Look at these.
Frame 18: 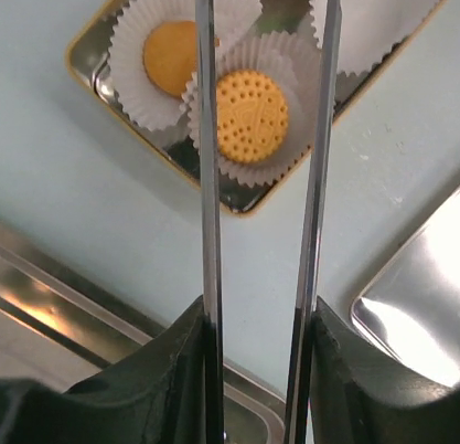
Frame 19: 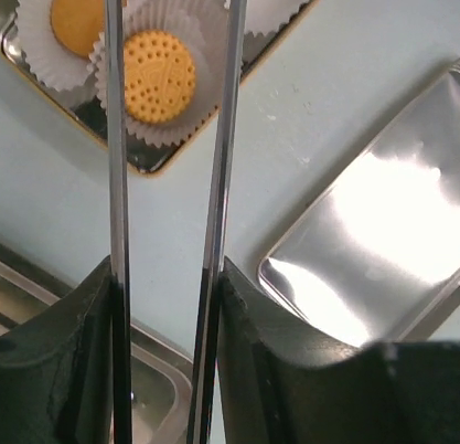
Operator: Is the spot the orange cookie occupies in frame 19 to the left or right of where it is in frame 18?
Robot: left
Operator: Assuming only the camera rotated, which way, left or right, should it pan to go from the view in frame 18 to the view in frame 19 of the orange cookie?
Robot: right
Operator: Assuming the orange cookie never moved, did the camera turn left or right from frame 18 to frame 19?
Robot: right
